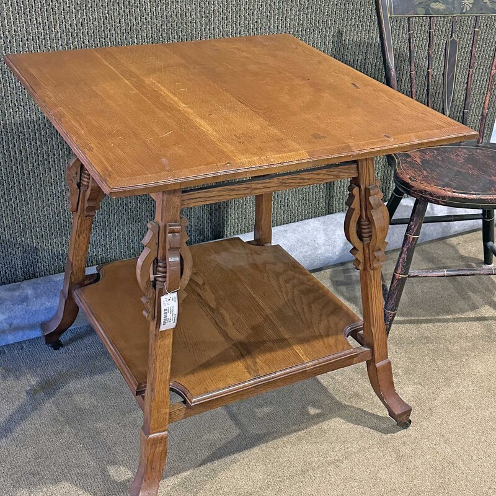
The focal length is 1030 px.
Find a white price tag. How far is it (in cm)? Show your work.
Location: (168, 311)
Opposite edges: (165, 330), (170, 292)
Size in the image = sqrt((170 - 165)^2 + (330 - 292)^2) = 38 px
Real size: about 6.9 cm
Distance from the camera = focal length * real size / size in the image = 1030 * 6.9 / 38 = 187.0 cm
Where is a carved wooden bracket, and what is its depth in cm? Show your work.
Location: (164, 268)
Opposite edges: (148, 320), (183, 217)
Size in the image = sqrt((183 - 148)^2 + (320 - 217)^2) = 109 px
Real size: about 19.8 cm
Distance from the camera = focal length * real size / size in the image = 1030 * 19.8 / 109 = 187.1 cm
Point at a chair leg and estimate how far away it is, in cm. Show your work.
Location: (403, 261)
Opposite edges: (386, 331), (421, 201)
Size in the image = sqrt((421 - 386)^2 + (331 - 201)^2) = 135 px
Real size: about 31.9 cm
Distance from the camera = focal length * real size / size in the image = 1030 * 31.9 / 135 = 243.4 cm
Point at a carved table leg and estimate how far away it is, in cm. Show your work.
Location: (371, 266)
Opposite edges: (359, 160), (398, 424)
Size in the image = sqrt((398 - 359)^2 + (424 - 160)^2) = 267 px
Real size: about 54.7 cm
Distance from the camera = focal length * real size / size in the image = 1030 * 54.7 / 267 = 211.0 cm
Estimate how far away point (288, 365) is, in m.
2.111
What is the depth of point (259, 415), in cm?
232.4
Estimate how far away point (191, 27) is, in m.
2.482
